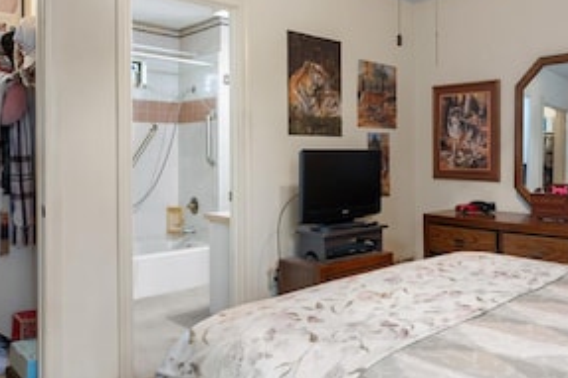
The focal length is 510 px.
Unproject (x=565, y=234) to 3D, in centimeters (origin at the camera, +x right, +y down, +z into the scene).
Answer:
(165, 27, 277)

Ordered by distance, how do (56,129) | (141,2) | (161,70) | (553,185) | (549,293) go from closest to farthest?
(549,293)
(56,129)
(553,185)
(141,2)
(161,70)

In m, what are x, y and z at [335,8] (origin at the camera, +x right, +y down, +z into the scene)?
(0.40, -1.33, 3.67)

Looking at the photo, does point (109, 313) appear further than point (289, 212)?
No

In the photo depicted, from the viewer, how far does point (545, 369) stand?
42.2 inches

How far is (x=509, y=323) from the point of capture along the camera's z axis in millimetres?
1355

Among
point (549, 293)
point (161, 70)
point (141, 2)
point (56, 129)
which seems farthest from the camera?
point (161, 70)

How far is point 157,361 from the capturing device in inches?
129

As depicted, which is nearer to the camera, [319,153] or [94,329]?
[94,329]

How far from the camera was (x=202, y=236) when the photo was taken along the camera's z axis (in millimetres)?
5478

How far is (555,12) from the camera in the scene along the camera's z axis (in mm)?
3167

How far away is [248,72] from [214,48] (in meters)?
2.01

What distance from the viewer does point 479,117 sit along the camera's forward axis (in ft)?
12.1

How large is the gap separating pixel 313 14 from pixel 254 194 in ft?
4.36

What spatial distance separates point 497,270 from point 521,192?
70.1 inches

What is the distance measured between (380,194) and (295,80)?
3.51ft

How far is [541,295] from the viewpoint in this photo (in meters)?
1.58

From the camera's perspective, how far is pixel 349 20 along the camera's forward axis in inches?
148

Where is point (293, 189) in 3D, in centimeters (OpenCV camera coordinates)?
(11, -1, 358)

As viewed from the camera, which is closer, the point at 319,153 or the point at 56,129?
the point at 56,129

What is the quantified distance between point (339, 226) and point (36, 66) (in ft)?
6.31

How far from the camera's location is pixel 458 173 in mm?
3881

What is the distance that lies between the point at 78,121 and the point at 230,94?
0.93 meters
